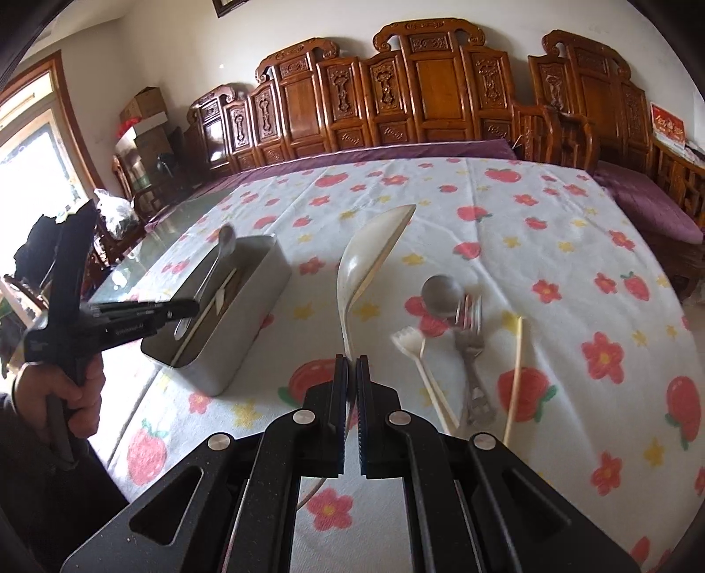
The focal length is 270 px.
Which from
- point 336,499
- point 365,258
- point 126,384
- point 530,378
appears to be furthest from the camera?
point 126,384

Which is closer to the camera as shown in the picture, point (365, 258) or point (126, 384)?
point (365, 258)

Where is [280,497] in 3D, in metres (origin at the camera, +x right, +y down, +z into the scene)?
(-0.016, 0.046, 0.048)

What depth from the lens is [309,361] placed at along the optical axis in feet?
0.825

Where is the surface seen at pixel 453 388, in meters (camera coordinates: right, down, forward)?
(0.082, 0.073, 0.199)

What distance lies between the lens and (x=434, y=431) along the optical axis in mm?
72

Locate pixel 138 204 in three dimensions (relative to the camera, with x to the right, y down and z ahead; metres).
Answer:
(-1.399, -0.611, 1.302)

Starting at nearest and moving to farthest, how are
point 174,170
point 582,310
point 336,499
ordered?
1. point 336,499
2. point 582,310
3. point 174,170

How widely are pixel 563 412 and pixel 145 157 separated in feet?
7.527

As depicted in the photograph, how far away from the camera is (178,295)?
0.999 ft

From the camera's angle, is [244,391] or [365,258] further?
[244,391]

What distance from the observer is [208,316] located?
0.335m

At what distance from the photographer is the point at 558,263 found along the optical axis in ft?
0.845

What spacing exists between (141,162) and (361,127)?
156.0 centimetres

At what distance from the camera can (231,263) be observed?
38.8 centimetres

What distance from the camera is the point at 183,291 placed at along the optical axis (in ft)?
1.025

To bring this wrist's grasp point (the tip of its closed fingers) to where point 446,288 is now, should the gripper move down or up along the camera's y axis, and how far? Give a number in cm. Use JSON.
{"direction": "up", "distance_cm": 4.6}

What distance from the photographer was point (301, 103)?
3.780 feet

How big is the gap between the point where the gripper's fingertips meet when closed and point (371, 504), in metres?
0.110

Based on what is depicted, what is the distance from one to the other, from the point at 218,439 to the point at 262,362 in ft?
0.675

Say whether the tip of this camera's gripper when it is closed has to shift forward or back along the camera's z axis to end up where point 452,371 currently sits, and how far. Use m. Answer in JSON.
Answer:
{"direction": "forward", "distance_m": 0.080}

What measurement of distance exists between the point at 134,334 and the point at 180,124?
221.6cm

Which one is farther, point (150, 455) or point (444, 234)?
point (444, 234)

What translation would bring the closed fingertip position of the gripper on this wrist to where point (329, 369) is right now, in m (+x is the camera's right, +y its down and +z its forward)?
(-0.020, 0.029, 0.111)

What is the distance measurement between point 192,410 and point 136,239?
186.7 centimetres

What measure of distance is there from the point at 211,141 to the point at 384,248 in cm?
196.2

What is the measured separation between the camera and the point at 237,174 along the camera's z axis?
1.456 metres
